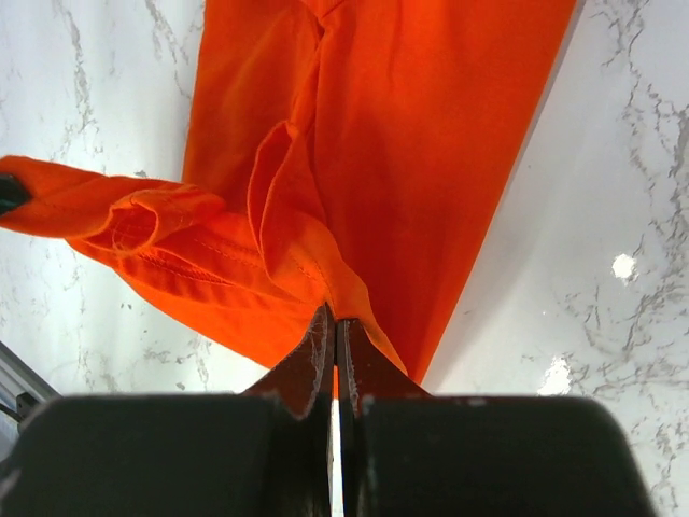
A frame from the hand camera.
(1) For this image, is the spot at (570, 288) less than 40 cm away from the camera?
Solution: Yes.
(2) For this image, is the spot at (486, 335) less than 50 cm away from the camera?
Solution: Yes.
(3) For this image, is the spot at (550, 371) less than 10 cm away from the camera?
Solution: No.
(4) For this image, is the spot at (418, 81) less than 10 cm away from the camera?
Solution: No.
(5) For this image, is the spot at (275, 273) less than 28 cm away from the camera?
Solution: Yes.
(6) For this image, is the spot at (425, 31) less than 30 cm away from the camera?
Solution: Yes.
